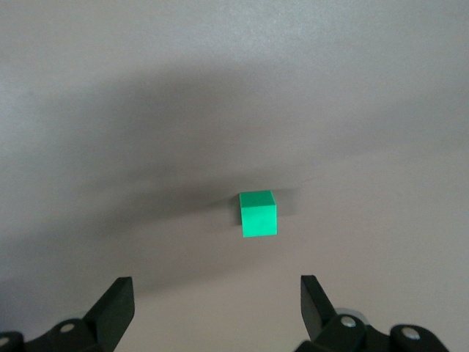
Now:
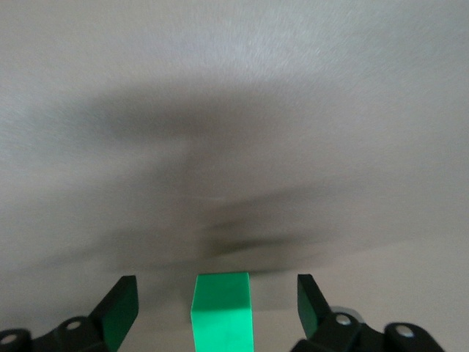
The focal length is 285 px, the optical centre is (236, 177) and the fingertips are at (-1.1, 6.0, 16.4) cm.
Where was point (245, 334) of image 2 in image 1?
[272, 221]
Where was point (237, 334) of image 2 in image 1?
[267, 221]
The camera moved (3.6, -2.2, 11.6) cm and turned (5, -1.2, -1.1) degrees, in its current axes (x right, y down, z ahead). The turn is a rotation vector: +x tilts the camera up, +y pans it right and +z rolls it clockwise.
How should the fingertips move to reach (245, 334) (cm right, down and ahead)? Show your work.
Match in image 1: (272, 221)
Lens distortion: small
Corrected for the turn = (272, 221) rotated by (-5, 1.2, 1.1) degrees = (278, 248)
Shift in y = 248 - 334 = -86 px
Pixels from centre = 248 - 177 = 71 px
Depth = (focal length * move down - pixels from centre * move ahead) / shift = (285 * (-2.2) - 71 * 11.6) / (-86) = (-627 - 823.6) / (-86) = -1450.6 / (-86) = 16.9 cm
Right of the camera = (x - centre x) * depth / focal length = (245 - 236) * 16.9 / 285 = 0.5 cm
Down from the camera = (y - centre y) * depth / focal length = (334 - 177) * 16.9 / 285 = 9.3 cm
From the fingertips = (right, down, depth) - fingertips = (0.5, 9.3, 16.9) - (-1.1, 6.0, 16.4) = (1.6, 3.3, 0.5) cm
Between the fingers? no
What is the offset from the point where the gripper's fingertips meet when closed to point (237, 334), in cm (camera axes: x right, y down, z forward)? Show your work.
Match in image 1: (267, 221)
Lens distortion: small
Corrected for the turn = (267, 221) rotated by (-5, 1.2, 1.1) degrees = (273, 248)
Shift in y = 248 - 334 = -86 px
Pixels from centre = 248 - 177 = 71 px
Depth = (focal length * move down - pixels from centre * move ahead) / shift = (285 * (-2.2) - 71 * 11.6) / (-86) = (-627 - 823.6) / (-86) = -1450.6 / (-86) = 16.9 cm
Right of the camera = (x - centre x) * depth / focal length = (237 - 236) * 16.9 / 285 = 0.1 cm
Down from the camera = (y - centre y) * depth / focal length = (334 - 177) * 16.9 / 285 = 9.3 cm
From the fingertips = (right, down, depth) - fingertips = (0.1, 9.3, 16.9) - (-1.1, 6.0, 16.4) = (1.2, 3.3, 0.5) cm
Between the fingers? no
